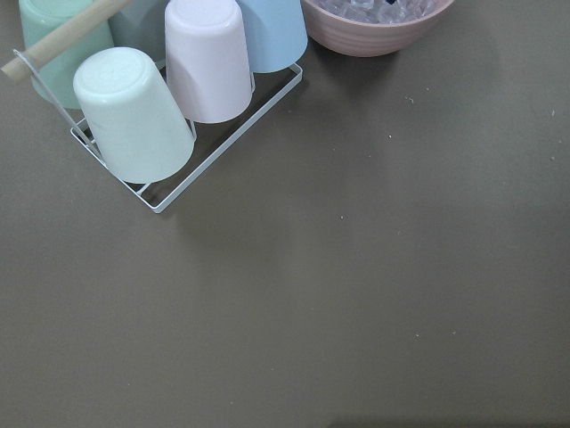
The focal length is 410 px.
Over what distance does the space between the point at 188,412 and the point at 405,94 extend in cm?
36.5

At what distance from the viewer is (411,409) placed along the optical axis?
0.346 m

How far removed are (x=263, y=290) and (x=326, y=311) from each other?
59mm

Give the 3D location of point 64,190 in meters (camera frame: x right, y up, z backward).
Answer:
(-0.210, 0.025, -0.394)

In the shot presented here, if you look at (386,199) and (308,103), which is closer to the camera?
(386,199)

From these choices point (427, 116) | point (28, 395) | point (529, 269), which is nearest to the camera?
point (28, 395)

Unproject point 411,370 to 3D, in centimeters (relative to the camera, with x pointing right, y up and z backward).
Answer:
(10.7, -13.2, -35.5)

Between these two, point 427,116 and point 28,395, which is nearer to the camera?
point 28,395

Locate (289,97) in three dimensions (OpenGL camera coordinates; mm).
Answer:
(5, 122, -426)

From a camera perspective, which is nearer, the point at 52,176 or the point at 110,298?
the point at 110,298

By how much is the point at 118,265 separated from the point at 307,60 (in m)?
0.279

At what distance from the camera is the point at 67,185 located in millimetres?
396

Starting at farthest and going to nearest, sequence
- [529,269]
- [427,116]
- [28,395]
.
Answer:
[427,116] > [529,269] > [28,395]

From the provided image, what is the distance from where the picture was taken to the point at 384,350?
1.176 ft

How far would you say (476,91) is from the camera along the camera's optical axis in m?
0.432

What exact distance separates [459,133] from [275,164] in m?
0.188

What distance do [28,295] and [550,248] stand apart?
47.8 cm

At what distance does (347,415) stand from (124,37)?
352 mm

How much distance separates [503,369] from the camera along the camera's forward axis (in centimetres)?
35.7

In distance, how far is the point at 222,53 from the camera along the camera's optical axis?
0.954ft

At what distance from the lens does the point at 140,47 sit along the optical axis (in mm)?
329

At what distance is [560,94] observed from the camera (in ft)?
1.416

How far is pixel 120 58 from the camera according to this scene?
0.893 ft
